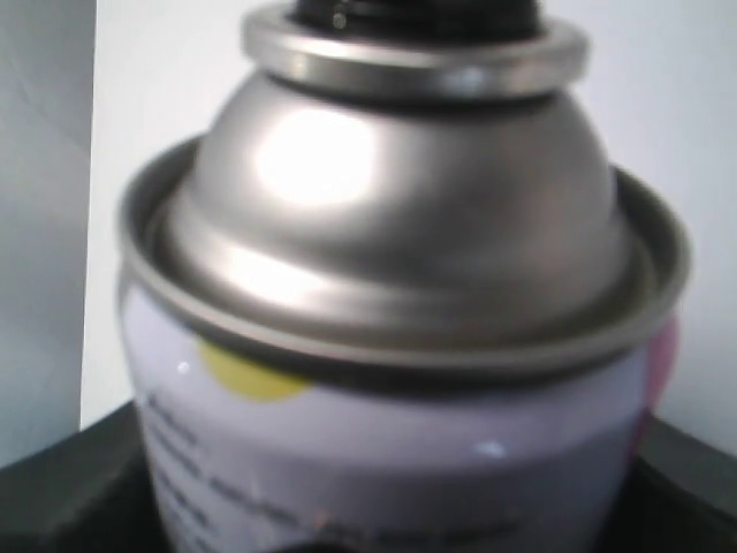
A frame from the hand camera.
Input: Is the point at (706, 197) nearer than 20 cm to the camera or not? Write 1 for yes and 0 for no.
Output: 1
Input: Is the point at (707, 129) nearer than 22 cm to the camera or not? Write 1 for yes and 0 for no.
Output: 1
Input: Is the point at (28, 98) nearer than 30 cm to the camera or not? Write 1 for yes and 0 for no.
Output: 0
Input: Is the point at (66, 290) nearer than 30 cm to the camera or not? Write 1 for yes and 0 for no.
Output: 0
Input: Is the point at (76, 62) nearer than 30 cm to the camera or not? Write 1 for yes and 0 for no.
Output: 0
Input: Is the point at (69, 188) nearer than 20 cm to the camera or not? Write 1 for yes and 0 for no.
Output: 0
